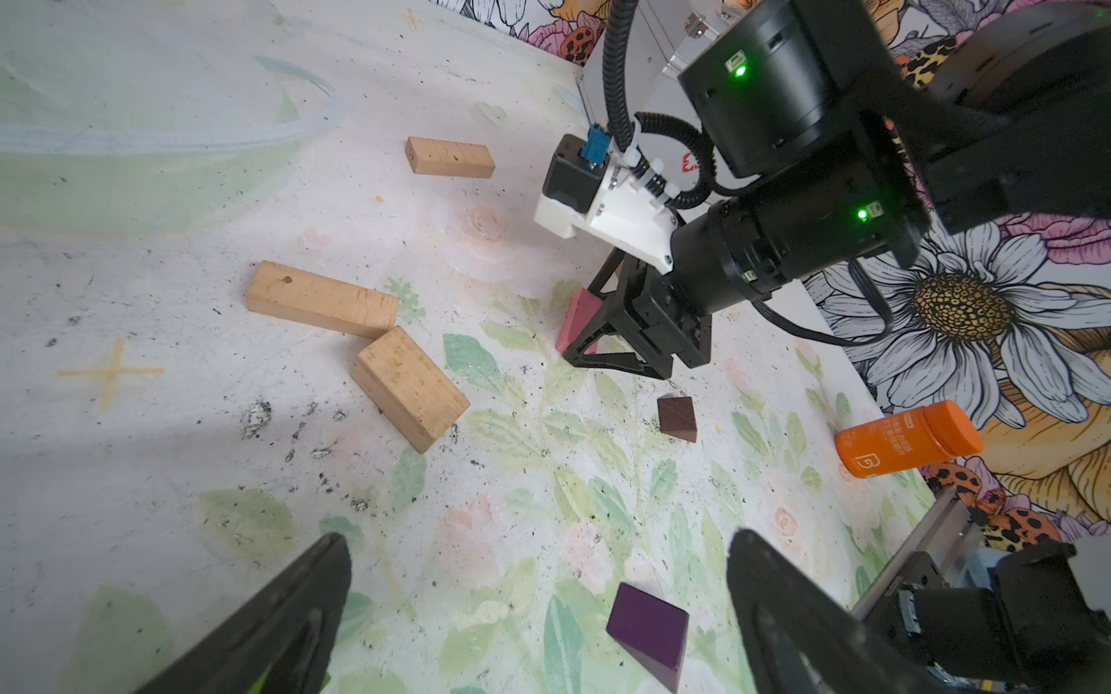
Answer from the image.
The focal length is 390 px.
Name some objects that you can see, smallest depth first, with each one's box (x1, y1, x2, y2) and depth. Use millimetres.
wooden block: [352, 327, 470, 453]; 210 mm
wooden block: [247, 261, 399, 339]; 215 mm
purple block: [606, 582, 689, 692]; 227 mm
wooden block: [406, 136, 495, 179]; 321 mm
wooden block: [657, 397, 697, 442]; 332 mm
orange bottle: [836, 400, 984, 478]; 383 mm

